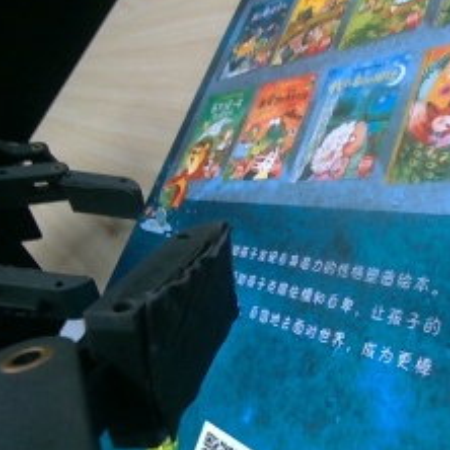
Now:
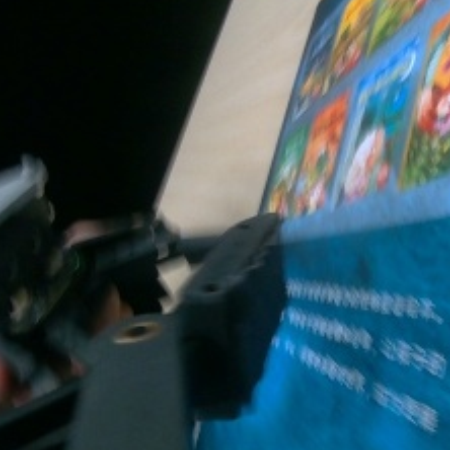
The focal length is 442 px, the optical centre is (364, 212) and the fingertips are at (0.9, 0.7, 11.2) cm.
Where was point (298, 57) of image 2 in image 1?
[231, 10]
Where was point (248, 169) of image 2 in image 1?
[157, 110]
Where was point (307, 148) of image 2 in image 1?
[250, 113]
